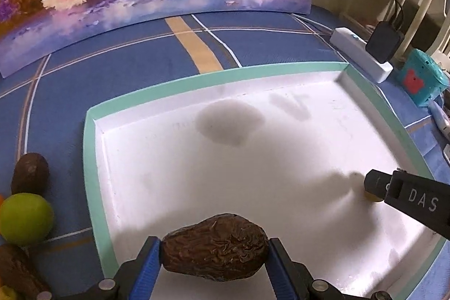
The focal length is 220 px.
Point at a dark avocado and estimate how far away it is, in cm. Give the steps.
Position in the image: (226, 247)
Endpoints: (160, 247), (268, 247)
Span in the image = 268 - 160 = 108 px
Physical span ~ 5.3 cm
Distance from the camera = focal length * physical span / span in the image = 220 * 5.3 / 108 = 10.8 cm
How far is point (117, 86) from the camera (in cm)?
19.7
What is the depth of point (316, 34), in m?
0.293
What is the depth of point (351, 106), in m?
0.210
